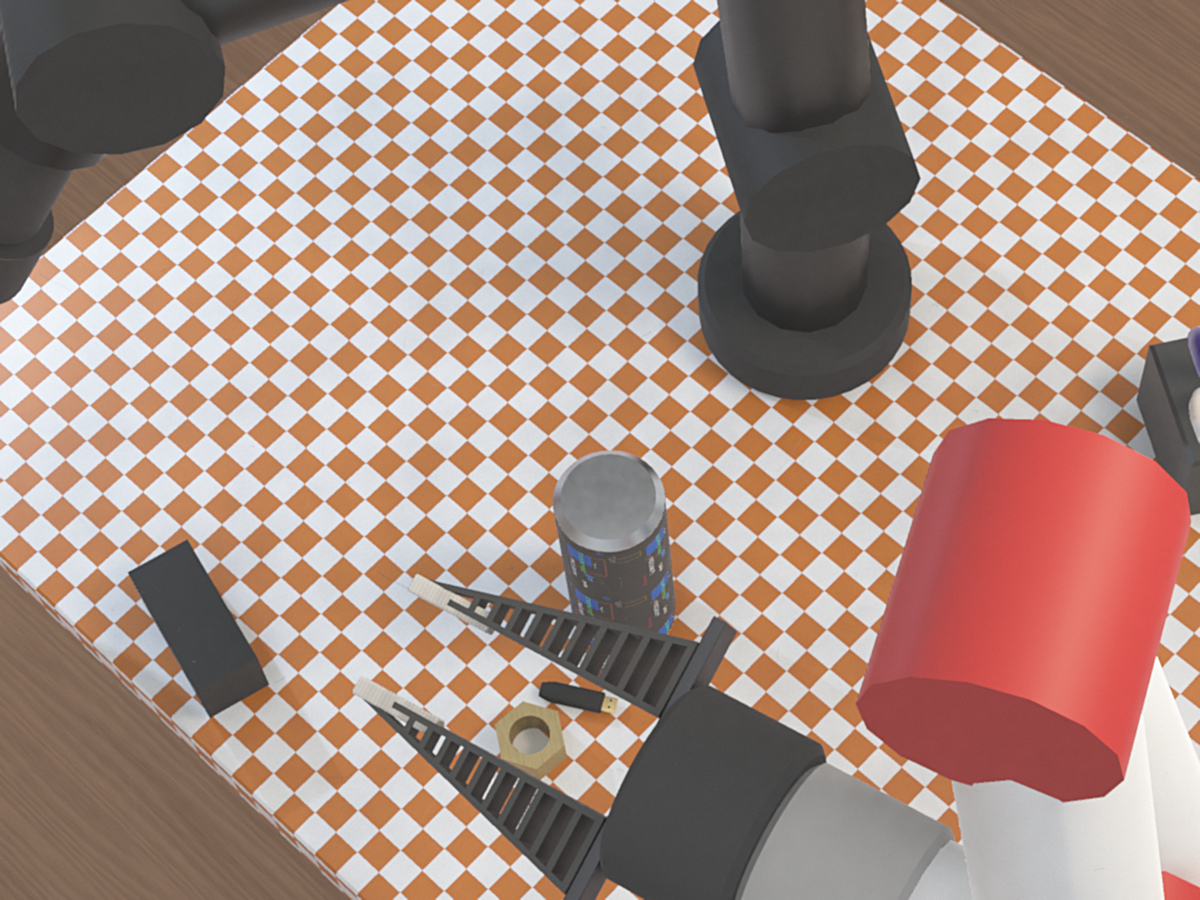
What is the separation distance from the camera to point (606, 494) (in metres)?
1.264

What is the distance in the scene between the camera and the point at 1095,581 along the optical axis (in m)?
0.821

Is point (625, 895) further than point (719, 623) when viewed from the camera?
Yes

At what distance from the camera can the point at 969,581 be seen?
2.701 ft

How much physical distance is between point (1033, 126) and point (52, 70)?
627mm

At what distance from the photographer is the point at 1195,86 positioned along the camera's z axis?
102.00 inches

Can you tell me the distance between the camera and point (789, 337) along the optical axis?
141.1 cm

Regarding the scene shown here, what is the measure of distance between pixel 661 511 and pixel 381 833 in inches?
8.84

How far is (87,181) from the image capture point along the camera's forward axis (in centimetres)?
262.3

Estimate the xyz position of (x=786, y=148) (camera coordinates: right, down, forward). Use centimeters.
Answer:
(8.6, -14.0, 124.6)

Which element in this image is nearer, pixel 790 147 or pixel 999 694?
pixel 999 694

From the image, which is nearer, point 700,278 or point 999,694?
point 999,694

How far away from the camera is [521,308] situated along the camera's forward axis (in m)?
1.470

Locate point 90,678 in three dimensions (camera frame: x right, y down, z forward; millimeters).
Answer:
(-450, 202, 2378)

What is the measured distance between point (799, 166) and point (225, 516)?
0.380 metres

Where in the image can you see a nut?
(525, 721)

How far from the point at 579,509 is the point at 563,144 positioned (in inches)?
12.82

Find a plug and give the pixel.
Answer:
[577, 697]

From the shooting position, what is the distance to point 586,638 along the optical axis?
3.444 ft
